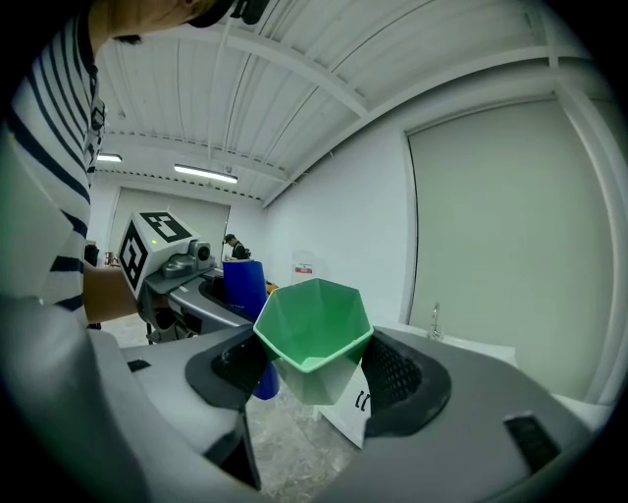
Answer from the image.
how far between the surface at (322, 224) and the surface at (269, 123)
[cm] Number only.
151.3

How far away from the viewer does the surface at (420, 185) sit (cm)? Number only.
103.3

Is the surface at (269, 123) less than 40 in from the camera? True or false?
False.

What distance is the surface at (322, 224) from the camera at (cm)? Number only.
184.5

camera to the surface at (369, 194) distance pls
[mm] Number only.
1292

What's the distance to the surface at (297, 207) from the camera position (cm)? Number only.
250.3

